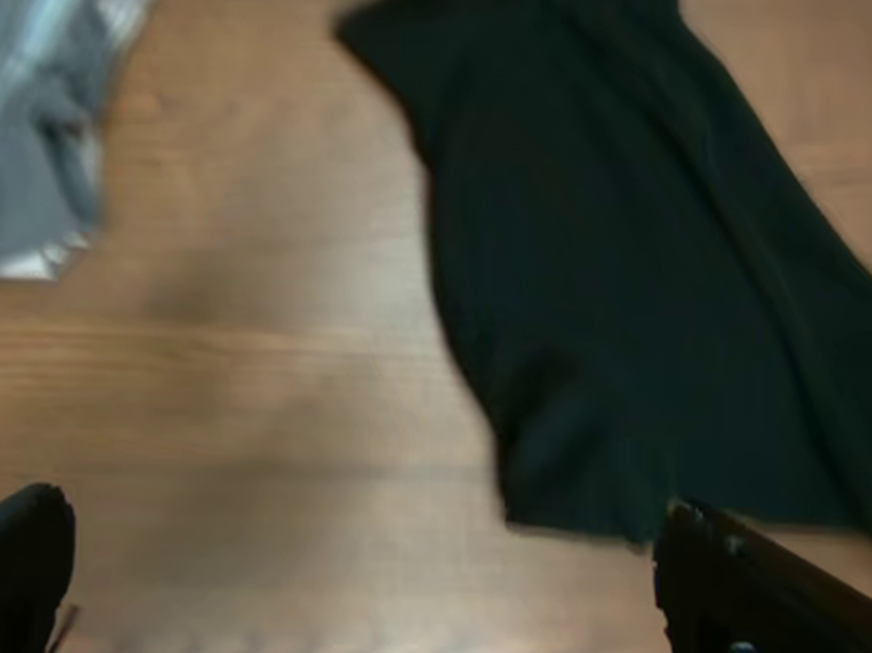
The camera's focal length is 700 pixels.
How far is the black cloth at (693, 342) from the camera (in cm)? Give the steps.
Real size ≈ 23.5 cm
Endpoints: (501, 486), (836, 235)
Size in pixels = sqrt((836 - 501)^2 + (486 - 235)^2) = 419 px
Distance = focal length * real size / size in pixels = 700 * 23.5 / 419 = 39.3 cm
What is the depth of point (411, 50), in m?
0.374
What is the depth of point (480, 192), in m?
0.373
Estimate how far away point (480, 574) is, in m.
0.371
